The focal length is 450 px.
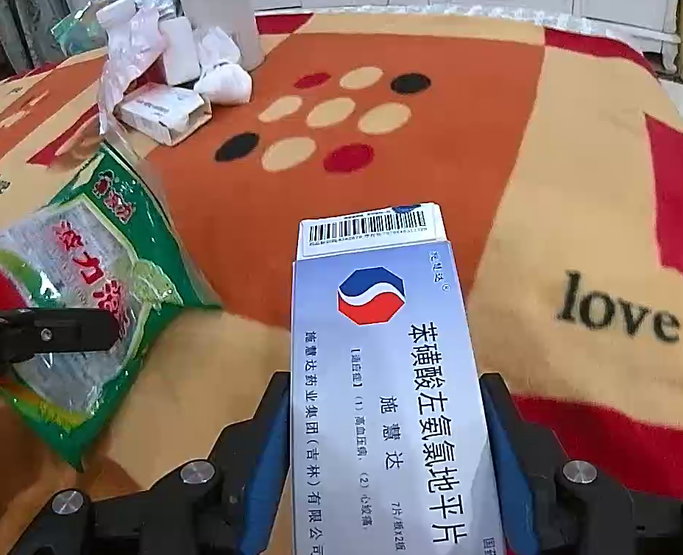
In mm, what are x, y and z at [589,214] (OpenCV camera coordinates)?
(121, -31, 198)

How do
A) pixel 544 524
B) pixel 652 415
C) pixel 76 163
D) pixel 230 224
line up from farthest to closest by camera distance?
1. pixel 76 163
2. pixel 230 224
3. pixel 652 415
4. pixel 544 524

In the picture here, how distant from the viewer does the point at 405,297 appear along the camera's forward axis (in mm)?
117

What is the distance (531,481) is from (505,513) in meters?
0.012

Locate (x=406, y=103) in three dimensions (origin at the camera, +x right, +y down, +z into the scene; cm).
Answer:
(4.3, -11.8, 28.9)

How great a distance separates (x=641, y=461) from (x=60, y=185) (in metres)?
0.415

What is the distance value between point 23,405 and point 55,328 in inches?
1.40

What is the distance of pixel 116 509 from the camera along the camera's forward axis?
0.070 m

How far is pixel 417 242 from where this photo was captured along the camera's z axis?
0.127m

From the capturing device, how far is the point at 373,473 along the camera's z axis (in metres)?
0.092

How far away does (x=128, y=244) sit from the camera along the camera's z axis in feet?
0.548

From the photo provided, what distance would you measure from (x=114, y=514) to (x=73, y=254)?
0.114 metres

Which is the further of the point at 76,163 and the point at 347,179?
the point at 76,163

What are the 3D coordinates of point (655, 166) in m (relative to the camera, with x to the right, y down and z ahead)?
(0.183, -0.065, 0.215)

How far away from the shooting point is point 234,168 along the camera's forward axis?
0.882 ft

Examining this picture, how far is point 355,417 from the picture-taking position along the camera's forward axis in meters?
0.101

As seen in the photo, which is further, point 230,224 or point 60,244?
point 230,224

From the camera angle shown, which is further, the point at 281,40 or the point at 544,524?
the point at 281,40

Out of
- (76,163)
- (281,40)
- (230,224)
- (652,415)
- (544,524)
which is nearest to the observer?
(544,524)

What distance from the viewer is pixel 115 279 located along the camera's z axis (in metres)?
0.167

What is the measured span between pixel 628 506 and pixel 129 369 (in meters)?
0.184

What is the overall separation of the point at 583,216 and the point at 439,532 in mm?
173

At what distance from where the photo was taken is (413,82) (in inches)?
12.17
